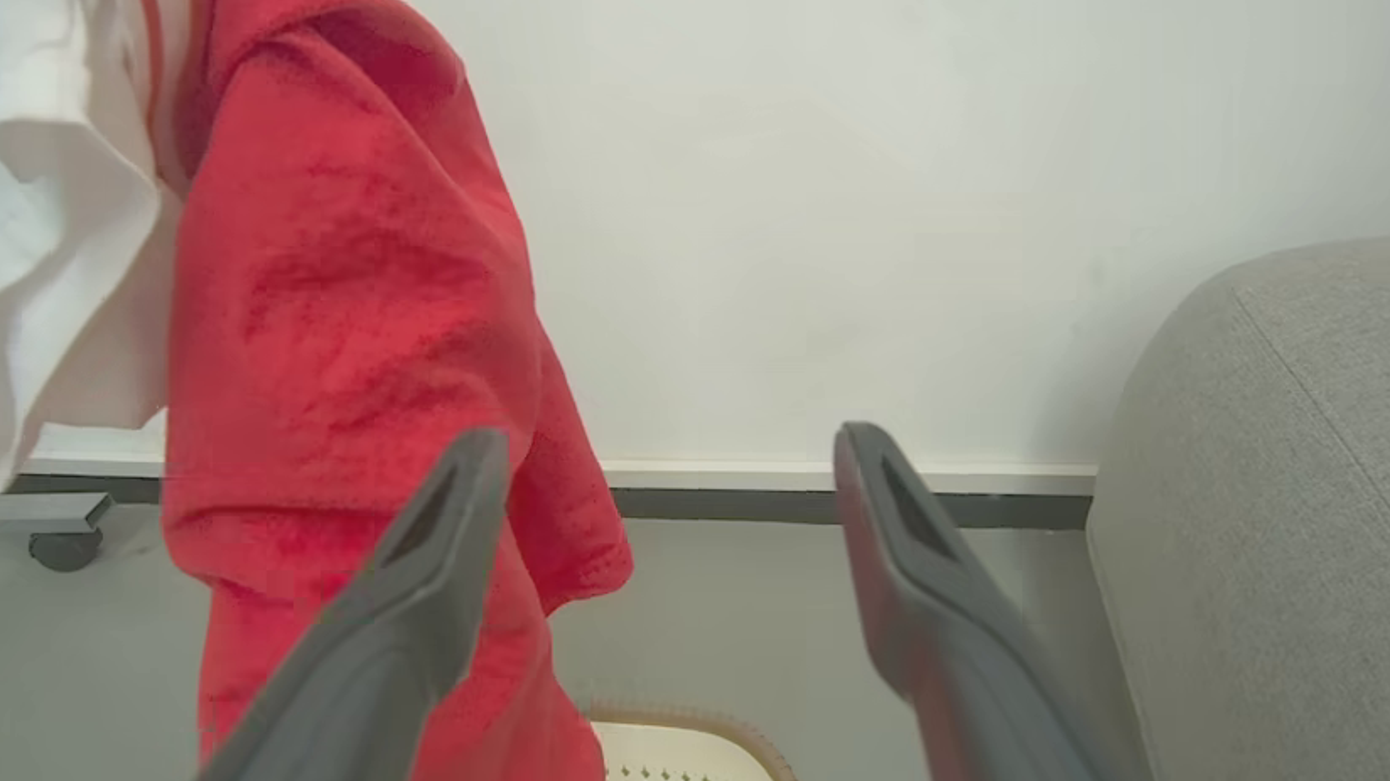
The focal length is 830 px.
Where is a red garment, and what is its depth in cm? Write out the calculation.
Pixel: (356, 328)
Endpoints: (170, 374), (533, 295)
Apparent span = √((533 - 170)² + (374 - 295)²) = 371 px
True span ≈ 8.6 cm
Distance = focal length × true span / apparent span = 830 × 8.6 / 371 = 19.2 cm
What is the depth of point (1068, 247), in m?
0.622
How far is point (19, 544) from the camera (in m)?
0.927
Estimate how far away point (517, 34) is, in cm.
60.0
